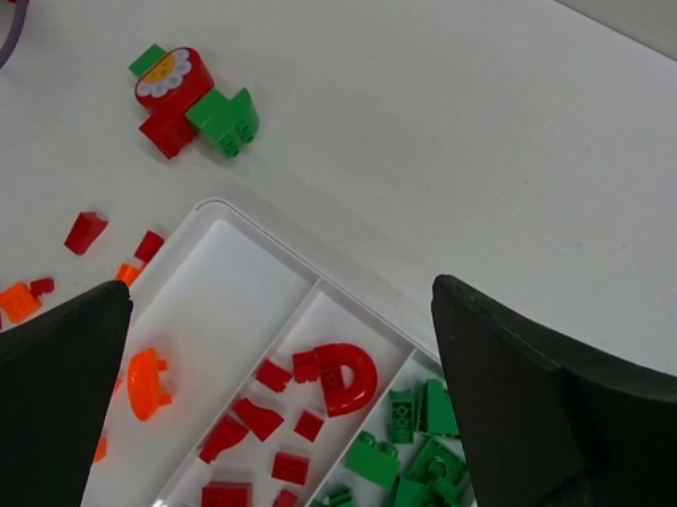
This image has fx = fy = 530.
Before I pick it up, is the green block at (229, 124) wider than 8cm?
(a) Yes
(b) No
(b) No
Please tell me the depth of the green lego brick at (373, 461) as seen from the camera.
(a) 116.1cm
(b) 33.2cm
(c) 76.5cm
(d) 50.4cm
(b) 33.2cm
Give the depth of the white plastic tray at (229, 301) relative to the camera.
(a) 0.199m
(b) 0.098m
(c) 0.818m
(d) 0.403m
(d) 0.403m
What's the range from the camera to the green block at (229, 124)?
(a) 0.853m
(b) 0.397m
(b) 0.397m
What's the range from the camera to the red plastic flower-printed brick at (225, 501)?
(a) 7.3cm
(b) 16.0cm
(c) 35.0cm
(c) 35.0cm
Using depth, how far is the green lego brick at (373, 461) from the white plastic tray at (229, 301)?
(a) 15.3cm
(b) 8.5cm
(a) 15.3cm
